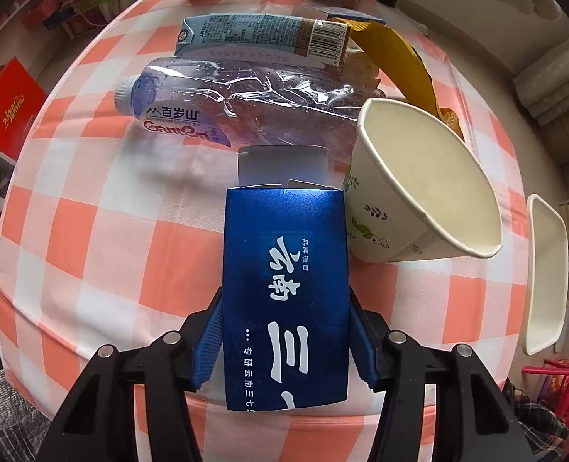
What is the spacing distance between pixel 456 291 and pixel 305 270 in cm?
14.3

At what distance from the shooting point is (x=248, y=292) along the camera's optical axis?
9.6 cm

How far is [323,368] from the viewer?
9.0 centimetres

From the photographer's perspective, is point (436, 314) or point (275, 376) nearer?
point (275, 376)

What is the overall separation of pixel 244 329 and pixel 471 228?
112 mm

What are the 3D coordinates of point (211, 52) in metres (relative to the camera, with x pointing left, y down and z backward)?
(0.048, -0.119, -0.120)

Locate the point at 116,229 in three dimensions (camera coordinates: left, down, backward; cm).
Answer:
(11.6, -0.2, -13.5)

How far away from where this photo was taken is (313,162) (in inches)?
5.10

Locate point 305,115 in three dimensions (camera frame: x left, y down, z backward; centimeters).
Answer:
(-1.2, -6.3, -12.0)

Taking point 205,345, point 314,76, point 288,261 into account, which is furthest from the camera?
point 314,76

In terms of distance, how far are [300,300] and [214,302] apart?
0.04 m

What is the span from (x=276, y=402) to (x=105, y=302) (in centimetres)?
12.7

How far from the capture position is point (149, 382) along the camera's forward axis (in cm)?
5.1

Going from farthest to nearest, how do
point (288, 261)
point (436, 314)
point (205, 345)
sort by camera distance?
point (436, 314)
point (288, 261)
point (205, 345)

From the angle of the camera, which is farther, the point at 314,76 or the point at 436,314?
the point at 436,314

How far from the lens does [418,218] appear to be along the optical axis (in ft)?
0.23

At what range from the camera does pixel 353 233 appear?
11.8cm

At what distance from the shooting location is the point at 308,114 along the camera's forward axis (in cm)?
11.9

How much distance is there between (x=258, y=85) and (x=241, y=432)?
0.719 feet

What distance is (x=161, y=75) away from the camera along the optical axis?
11.0 centimetres

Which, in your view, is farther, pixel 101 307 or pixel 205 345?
pixel 101 307

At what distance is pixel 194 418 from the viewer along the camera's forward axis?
0.374ft
